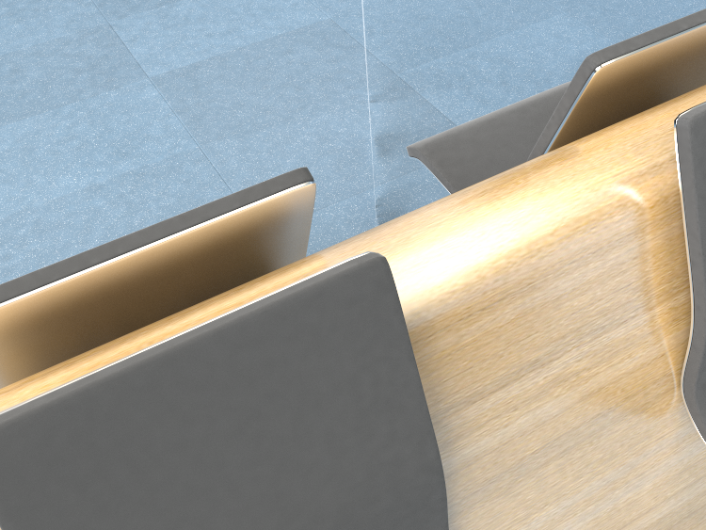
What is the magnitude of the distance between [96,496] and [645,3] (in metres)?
2.89

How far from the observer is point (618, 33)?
298cm

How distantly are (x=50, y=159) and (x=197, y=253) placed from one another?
5.81 ft

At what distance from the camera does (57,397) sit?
86cm

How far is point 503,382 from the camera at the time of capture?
47.3 inches

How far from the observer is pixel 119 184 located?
8.39 feet

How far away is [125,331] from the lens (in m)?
1.20

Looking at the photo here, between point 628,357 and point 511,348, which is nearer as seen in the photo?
point 511,348

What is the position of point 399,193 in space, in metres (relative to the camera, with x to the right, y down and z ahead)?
(0.14, -0.21, 2.43)

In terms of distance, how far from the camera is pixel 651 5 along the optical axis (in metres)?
3.11

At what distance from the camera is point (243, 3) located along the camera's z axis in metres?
3.34

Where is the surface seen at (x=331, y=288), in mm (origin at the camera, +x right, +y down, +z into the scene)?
(-24, 27, 955)

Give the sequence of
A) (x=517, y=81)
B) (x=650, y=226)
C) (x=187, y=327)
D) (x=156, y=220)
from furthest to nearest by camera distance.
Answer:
(x=517, y=81) → (x=156, y=220) → (x=650, y=226) → (x=187, y=327)

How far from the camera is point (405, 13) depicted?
3190mm

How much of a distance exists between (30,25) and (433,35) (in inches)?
63.5

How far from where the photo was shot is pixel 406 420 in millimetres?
1053

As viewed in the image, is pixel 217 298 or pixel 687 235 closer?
pixel 217 298

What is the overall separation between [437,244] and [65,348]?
529 millimetres

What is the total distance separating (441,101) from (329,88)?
0.39 m

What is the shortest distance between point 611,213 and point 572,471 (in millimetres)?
422

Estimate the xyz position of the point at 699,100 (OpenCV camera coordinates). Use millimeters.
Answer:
(558, -265, 1329)

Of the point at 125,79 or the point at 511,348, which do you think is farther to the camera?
the point at 125,79

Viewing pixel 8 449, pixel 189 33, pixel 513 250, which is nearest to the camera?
pixel 8 449
